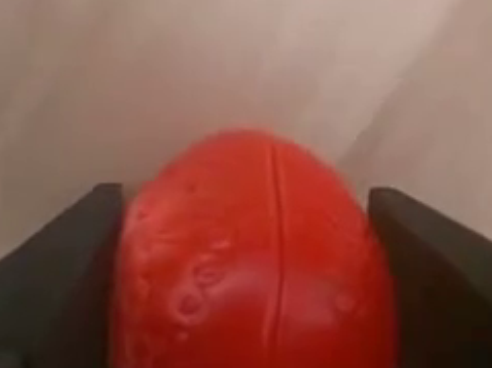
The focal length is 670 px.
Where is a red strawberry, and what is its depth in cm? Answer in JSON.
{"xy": [254, 342], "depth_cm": 7.9}
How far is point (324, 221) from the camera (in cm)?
8.8
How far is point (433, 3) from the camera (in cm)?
11.6
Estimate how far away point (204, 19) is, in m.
0.111
